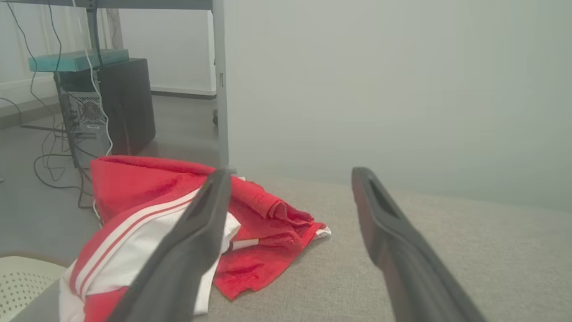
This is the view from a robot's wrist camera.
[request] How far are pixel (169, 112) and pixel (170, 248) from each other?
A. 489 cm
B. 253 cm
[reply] B. 253 cm
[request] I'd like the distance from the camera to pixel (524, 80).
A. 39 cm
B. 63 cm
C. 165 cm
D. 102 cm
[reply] B. 63 cm
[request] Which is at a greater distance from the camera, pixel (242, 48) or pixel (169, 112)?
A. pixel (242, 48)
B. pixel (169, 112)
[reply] B. pixel (169, 112)
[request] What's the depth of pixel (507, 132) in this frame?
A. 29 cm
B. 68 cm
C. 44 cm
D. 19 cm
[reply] B. 68 cm
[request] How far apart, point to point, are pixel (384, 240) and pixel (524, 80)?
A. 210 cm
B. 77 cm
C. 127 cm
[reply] B. 77 cm
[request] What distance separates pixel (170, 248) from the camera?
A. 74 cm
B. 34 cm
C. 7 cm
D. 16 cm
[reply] C. 7 cm
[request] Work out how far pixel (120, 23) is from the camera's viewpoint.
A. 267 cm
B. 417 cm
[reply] A. 267 cm
